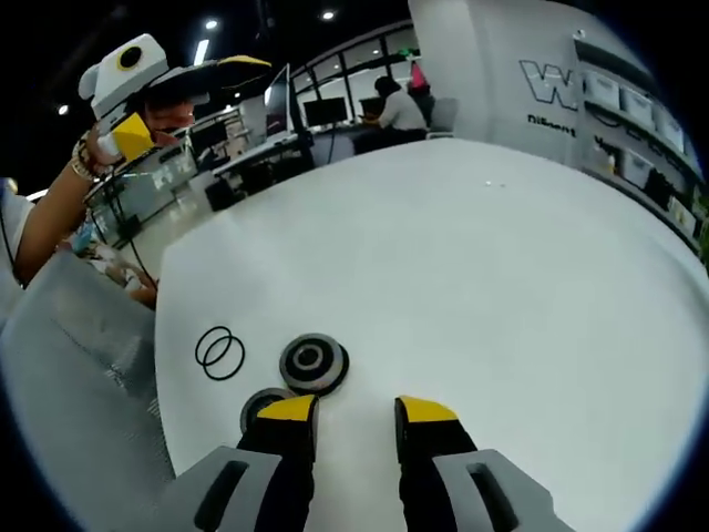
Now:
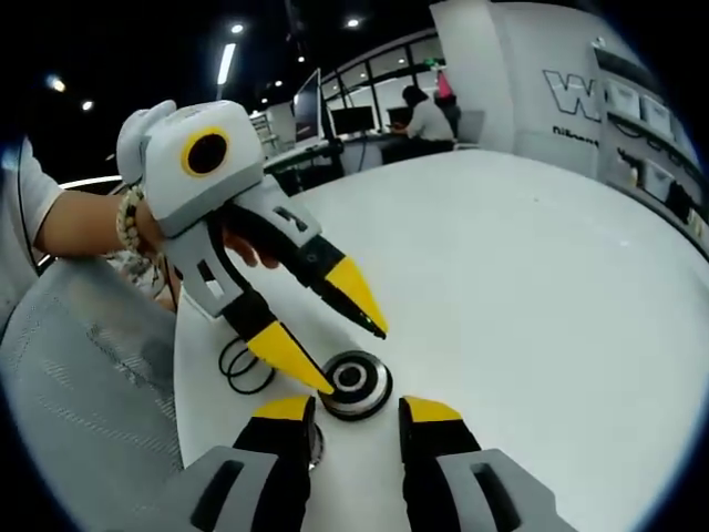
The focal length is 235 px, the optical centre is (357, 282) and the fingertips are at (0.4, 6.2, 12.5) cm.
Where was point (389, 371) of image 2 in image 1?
[345, 352]
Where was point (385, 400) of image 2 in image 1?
[342, 377]
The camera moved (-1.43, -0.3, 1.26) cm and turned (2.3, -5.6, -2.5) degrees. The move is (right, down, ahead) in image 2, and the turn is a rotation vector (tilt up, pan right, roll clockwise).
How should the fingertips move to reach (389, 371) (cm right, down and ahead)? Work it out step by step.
In image 1: (345, 352)
Lens distortion: too large to triangulate
Estimated depth ≈ 13.1 cm
Right of the camera ≈ 1.9 cm
Down from the camera ≈ 5.3 cm
Offset = (right, down, depth) − fingertips = (1.9, 5.3, 13.1) − (0.4, 6.2, 12.5) = (1.5, -0.9, 0.6) cm
Would closing now pinch that exact spot? maybe
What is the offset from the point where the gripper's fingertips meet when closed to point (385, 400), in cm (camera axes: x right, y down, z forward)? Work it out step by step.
In image 1: (342, 377)
Lens distortion: too large to triangulate
Estimated depth ≈ 11.8 cm
Right of the camera ≈ 1.6 cm
Down from the camera ≈ 6.5 cm
Offset = (right, down, depth) − fingertips = (1.6, 6.5, 11.8) − (0.4, 6.2, 12.5) = (1.2, 0.3, -0.7) cm
Would closing now pinch that exact spot? yes
